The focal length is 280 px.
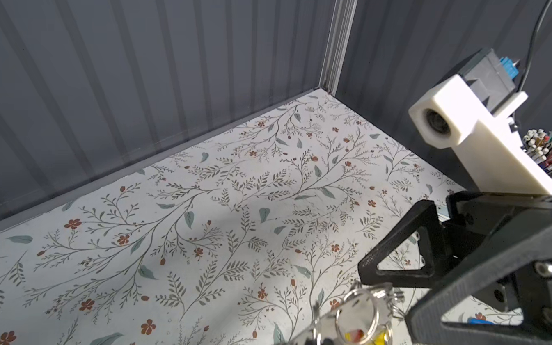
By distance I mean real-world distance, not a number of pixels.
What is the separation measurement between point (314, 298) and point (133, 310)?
0.773 feet

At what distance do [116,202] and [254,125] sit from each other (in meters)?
0.296

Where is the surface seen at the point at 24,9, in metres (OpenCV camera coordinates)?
(-0.271, -0.165, 0.369)

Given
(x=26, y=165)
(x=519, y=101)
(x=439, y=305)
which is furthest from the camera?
(x=26, y=165)

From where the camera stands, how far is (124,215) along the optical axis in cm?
46.5

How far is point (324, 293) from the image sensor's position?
39.4 cm

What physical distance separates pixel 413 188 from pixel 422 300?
48.9 centimetres

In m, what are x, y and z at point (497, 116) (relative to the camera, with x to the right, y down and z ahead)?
(0.123, -0.029, 0.139)

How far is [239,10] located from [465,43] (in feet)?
1.423

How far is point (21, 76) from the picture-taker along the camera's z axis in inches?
15.73

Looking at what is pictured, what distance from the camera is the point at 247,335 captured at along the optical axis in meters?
0.353

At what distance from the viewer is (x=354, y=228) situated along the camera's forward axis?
474mm

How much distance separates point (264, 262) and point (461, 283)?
33.6 centimetres

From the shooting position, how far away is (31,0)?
368 millimetres

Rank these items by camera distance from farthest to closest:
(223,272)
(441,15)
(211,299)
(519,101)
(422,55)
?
(422,55), (441,15), (223,272), (211,299), (519,101)

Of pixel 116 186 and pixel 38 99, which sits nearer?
pixel 38 99

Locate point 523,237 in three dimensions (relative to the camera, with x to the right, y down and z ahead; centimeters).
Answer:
(11.3, 2.7, 10.8)

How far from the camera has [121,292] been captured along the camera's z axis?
386 millimetres

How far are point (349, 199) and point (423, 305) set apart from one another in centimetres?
41.2

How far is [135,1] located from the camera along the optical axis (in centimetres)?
42.9

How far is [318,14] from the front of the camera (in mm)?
659

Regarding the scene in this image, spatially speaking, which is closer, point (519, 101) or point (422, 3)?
point (519, 101)

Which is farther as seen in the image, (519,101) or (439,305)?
(519,101)
